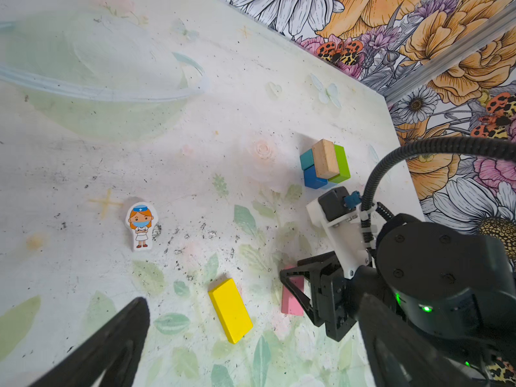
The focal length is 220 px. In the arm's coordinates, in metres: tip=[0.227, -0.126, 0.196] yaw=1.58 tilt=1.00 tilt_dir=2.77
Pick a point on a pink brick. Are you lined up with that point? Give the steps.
Pink brick: at (290, 305)
Spot straight below the gripper: (167, 300)
Gap right in the image ~ 0.159 m
Gap up in the image ~ -0.008 m
Image right, in the arm's axes = (cos(yaw), sin(yaw)) = (cos(1.58), sin(1.58)) = (-0.009, 1.000)
Image up, in the arm's axes = (-sin(yaw), cos(yaw)) = (-1.000, -0.009)
Move = gap right * image right + gap up * image up = 0.159 * (-0.009, 1.000) + (-0.008) * (-1.000, -0.009) = (0.007, 0.159) m
Goal = tip + move = (0.227, -0.126) + (0.007, 0.159) = (0.234, 0.033) m
Length of the move = sqrt(0.007**2 + 0.159**2) = 0.159 m
Lined up (within 0.02 m)? 0.159 >= 0.02, so no
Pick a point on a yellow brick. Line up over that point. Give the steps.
Yellow brick: at (228, 302)
Spot straight below the gripper: (167, 300)
Gap right in the image ~ 0.066 m
Gap up in the image ~ -0.003 m
Image right, in the arm's axes = (cos(yaw), sin(yaw)) = (cos(1.58), sin(1.58)) = (-0.009, 1.000)
Image up, in the arm's axes = (-sin(yaw), cos(yaw)) = (-1.000, -0.009)
Move = gap right * image right + gap up * image up = 0.066 * (-0.009, 1.000) + (-0.003) * (-1.000, -0.009) = (0.002, 0.066) m
Goal = tip + move = (0.227, -0.126) + (0.002, 0.066) = (0.229, -0.060) m
Length of the move = sqrt(0.002**2 + 0.066**2) = 0.066 m
Lined up to begin with (within 0.02 m)? 0.066 >= 0.02, so no
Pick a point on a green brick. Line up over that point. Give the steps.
Green brick: at (344, 168)
Spot straight below the gripper: (167, 300)
Gap right in the image ~ 0.265 m
Gap up in the image ~ 0.200 m
Image right, in the arm's axes = (cos(yaw), sin(yaw)) = (cos(1.58), sin(1.58)) = (-0.009, 1.000)
Image up, in the arm's axes = (-sin(yaw), cos(yaw)) = (-1.000, -0.009)
Move = gap right * image right + gap up * image up = 0.265 * (-0.009, 1.000) + 0.200 * (-1.000, -0.009) = (-0.202, 0.263) m
Goal = tip + move = (0.227, -0.126) + (-0.202, 0.263) = (0.025, 0.137) m
Length of the move = sqrt((-0.202)**2 + 0.263**2) = 0.332 m
Lined up to begin with (within 0.02 m)? 0.332 >= 0.02, so no
